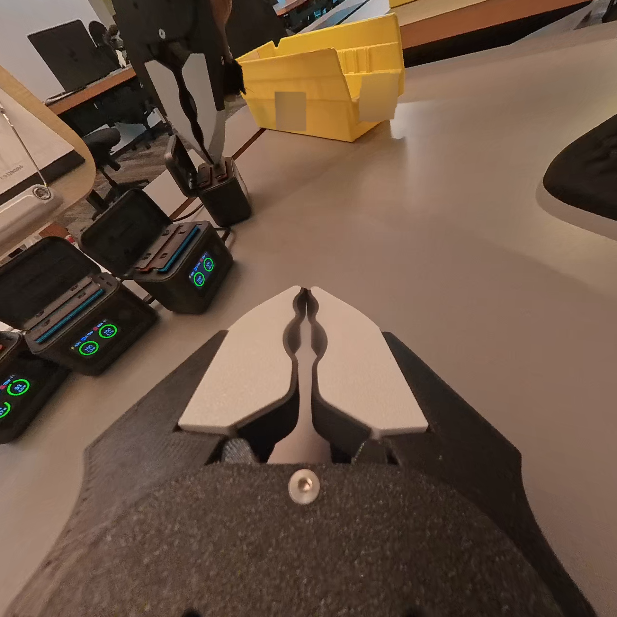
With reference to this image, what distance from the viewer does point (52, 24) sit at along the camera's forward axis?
307.6cm

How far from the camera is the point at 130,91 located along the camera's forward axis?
1413 mm

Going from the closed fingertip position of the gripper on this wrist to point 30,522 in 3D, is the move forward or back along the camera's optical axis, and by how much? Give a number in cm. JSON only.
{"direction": "forward", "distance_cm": 2.1}

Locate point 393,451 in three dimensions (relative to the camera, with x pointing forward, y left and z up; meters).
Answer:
(0.059, -0.019, -0.033)

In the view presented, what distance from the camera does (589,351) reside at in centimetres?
13.9

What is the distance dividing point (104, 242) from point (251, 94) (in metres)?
0.416

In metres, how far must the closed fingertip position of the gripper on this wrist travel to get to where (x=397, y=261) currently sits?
0.107

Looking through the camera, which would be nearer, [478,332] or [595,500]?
[595,500]

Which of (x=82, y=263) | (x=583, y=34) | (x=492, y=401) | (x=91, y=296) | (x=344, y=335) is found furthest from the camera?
(x=583, y=34)

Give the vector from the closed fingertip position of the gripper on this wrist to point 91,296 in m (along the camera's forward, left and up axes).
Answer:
(0.061, 0.171, 0.000)

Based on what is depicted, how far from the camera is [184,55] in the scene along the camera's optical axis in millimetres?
243

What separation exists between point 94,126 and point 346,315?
1.807 meters

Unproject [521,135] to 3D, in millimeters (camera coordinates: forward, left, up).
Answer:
(269, -222, 180)

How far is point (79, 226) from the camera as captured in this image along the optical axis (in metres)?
2.520

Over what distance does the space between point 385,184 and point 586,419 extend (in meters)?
0.253

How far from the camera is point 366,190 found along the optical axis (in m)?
0.288

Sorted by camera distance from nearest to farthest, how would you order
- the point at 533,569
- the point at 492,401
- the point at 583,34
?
the point at 533,569
the point at 492,401
the point at 583,34

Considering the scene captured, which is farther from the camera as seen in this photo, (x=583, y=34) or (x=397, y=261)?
(x=583, y=34)

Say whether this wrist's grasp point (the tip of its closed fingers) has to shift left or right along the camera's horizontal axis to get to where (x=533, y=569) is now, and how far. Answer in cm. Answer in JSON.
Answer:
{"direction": "right", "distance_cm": 3.8}

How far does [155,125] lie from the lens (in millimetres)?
4088

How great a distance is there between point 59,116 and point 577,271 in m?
1.865

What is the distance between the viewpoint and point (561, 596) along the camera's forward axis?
0.133 ft

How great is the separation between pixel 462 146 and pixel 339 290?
0.764 ft

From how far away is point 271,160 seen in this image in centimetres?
40.9

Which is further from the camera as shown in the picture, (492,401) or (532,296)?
(532,296)

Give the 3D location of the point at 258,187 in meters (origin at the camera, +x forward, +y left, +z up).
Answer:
(0.363, 0.071, 0.170)

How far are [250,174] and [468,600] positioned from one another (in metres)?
0.451
